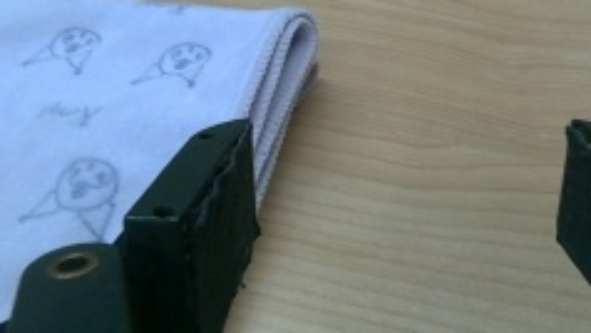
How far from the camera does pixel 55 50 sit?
0.224 meters

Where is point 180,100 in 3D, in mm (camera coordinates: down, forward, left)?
(-22, 186, 38)

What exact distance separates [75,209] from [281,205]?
0.211 ft

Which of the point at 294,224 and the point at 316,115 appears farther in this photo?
the point at 316,115

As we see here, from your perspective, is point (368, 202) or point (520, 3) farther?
point (520, 3)

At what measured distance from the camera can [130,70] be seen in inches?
8.21

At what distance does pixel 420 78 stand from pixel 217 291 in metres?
0.160

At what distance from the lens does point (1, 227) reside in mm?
176

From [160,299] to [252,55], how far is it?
126 mm

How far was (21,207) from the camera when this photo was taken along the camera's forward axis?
17.8 cm

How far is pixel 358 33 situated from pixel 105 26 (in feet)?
0.351

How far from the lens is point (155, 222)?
71mm

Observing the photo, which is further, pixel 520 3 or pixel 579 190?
pixel 520 3

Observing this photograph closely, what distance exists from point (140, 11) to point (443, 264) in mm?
155

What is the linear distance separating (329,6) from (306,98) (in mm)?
62

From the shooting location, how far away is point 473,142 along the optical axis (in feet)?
0.636

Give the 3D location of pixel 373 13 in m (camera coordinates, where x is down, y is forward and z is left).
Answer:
(-0.072, 0.248, -0.037)

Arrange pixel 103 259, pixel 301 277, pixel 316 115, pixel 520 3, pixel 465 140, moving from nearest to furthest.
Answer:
pixel 103 259 → pixel 301 277 → pixel 465 140 → pixel 316 115 → pixel 520 3

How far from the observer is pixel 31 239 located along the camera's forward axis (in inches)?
6.68

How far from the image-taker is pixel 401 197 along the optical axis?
7.29 inches

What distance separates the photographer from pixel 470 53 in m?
0.222

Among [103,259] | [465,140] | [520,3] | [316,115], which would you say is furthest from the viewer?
[520,3]

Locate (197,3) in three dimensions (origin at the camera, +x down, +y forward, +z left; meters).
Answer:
(-0.083, 0.276, 0.049)
